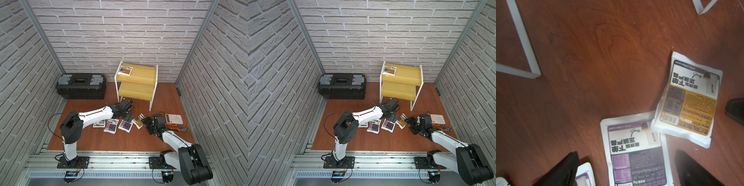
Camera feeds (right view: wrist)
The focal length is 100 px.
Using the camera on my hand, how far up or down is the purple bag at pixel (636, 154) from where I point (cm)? Moving 6.5cm down aligns it.
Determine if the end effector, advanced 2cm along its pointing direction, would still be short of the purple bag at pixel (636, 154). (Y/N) Y.
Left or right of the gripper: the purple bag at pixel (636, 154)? Pretty sure it's right.
